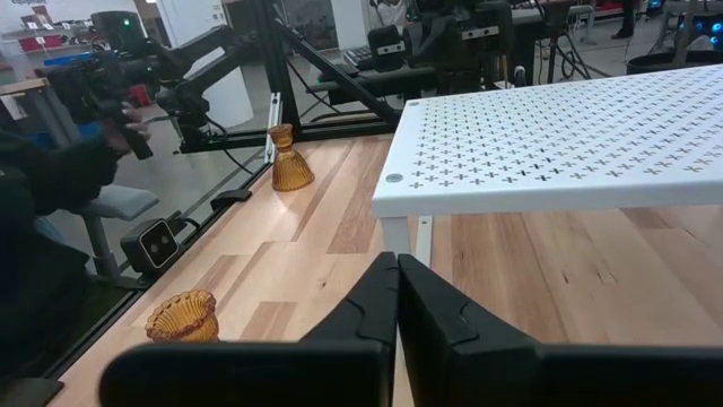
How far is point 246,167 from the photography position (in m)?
0.701

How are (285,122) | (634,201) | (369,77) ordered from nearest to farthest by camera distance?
(634,201)
(285,122)
(369,77)

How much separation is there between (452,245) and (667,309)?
0.175 meters

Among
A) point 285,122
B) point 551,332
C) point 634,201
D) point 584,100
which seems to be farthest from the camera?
point 285,122

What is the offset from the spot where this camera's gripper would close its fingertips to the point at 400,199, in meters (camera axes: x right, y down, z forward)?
(0.009, -0.022, 0.084)

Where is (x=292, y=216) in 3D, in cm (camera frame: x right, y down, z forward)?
(-9.5, 1.3, 49.0)

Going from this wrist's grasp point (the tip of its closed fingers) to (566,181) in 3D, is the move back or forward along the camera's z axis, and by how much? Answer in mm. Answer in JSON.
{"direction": "forward", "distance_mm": 70}

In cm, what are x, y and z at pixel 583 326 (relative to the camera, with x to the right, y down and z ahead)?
(16.0, 8.7, 26.6)

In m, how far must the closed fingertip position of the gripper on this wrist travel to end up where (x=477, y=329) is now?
0.048

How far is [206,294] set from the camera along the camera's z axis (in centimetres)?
22.4

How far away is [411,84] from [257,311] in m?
0.827

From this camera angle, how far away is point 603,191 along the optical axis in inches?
6.72

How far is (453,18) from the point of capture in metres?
0.467

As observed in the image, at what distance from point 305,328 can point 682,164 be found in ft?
0.888

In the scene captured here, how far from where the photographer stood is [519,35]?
99.4 centimetres

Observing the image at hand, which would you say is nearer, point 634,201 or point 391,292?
point 391,292

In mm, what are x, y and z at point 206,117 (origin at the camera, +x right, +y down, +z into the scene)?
(-367, -209, 854)

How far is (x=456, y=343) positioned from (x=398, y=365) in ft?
0.732

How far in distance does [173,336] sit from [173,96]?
719mm

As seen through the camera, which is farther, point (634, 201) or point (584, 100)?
point (584, 100)

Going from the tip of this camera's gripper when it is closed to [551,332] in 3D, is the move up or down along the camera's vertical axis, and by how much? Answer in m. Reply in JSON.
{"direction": "down", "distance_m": 0.073}

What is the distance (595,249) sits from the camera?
33.9 cm

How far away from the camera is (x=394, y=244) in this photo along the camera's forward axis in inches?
8.17

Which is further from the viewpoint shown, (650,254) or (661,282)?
(650,254)

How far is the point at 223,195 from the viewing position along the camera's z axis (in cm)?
57.1

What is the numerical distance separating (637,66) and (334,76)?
491mm

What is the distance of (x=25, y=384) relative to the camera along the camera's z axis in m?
0.293
